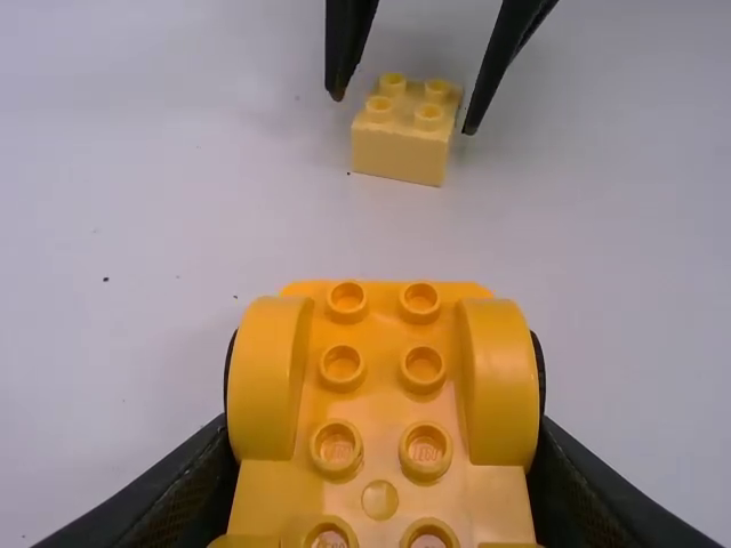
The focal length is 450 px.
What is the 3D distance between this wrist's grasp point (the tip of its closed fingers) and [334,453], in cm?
1.8

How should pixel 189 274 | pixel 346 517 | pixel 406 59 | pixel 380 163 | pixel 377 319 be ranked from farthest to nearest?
pixel 406 59 > pixel 380 163 > pixel 189 274 > pixel 377 319 > pixel 346 517

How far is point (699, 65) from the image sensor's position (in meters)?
0.207

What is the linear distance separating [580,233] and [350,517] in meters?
0.112

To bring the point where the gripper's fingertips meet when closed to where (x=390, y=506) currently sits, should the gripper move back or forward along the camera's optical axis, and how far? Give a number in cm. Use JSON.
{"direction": "back", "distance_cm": 2.1}

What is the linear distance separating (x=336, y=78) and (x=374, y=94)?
0.047 feet

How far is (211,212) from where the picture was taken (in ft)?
0.479

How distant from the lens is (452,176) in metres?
0.158

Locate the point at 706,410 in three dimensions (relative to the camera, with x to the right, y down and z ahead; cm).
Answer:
(8.1, 3.2, 10.8)

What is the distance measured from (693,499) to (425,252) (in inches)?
3.45

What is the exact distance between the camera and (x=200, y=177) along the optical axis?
15.6 centimetres

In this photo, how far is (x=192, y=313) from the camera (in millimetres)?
123

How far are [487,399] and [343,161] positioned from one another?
0.110m

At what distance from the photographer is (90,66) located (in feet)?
0.663

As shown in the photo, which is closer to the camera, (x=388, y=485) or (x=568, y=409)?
(x=388, y=485)

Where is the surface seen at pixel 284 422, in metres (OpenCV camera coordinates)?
(-0.016, 0.025, 0.078)

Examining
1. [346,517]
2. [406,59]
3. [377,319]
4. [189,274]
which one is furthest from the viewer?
[406,59]

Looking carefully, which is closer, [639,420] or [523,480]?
[523,480]

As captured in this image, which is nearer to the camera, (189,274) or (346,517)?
(346,517)

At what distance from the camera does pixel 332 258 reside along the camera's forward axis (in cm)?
13.5

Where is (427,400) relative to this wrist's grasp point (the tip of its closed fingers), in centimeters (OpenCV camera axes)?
(1.0, -1.1, -1.0)

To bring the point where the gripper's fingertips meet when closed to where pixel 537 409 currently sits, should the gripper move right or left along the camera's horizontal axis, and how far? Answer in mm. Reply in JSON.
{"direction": "right", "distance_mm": 28}

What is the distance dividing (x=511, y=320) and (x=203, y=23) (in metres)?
0.231

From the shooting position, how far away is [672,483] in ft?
0.321

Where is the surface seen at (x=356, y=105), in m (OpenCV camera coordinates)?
(-0.008, -0.072, 0.185)

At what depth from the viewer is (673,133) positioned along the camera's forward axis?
0.175m

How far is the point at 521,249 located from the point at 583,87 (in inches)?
4.14
